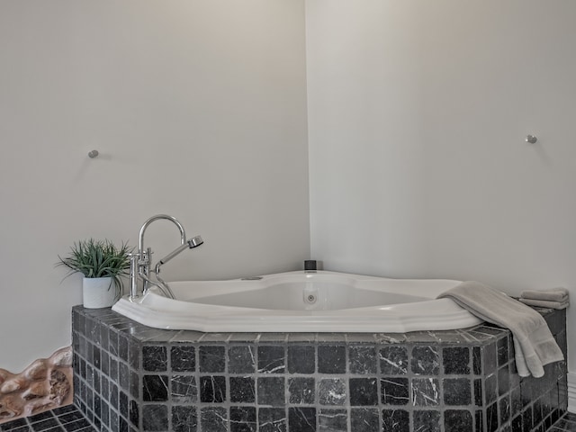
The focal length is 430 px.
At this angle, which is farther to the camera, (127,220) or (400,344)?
(127,220)

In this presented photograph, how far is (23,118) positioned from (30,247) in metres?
0.56

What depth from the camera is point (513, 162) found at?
1.95m

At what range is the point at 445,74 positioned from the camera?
2.21 m

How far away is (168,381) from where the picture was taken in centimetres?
130

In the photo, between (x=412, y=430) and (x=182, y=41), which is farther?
(x=182, y=41)

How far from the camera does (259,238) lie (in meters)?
2.68

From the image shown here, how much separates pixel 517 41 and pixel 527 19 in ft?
0.32

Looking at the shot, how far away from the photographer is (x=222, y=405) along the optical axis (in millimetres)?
1286

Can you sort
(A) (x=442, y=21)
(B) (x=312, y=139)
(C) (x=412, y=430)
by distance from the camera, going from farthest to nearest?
(B) (x=312, y=139)
(A) (x=442, y=21)
(C) (x=412, y=430)

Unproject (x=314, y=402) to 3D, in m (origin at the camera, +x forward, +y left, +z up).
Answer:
(1.26, -0.08, -0.55)

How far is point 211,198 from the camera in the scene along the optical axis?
2469 mm

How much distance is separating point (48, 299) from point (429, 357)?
1.61 m

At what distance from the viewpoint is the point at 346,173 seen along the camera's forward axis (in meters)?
2.71

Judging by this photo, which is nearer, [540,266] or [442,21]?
[540,266]

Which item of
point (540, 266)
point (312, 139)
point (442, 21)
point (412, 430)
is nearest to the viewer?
point (412, 430)

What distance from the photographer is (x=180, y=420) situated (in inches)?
50.9

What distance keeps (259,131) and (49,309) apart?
5.00 feet

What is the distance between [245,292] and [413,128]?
4.20 feet

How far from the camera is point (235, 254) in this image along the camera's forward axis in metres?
2.56

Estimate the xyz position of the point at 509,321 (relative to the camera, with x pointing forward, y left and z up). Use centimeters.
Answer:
(138, -72, -34)

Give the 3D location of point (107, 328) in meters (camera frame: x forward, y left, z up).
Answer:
(1.54, 0.65, -0.40)

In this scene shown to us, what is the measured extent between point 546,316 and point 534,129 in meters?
0.81
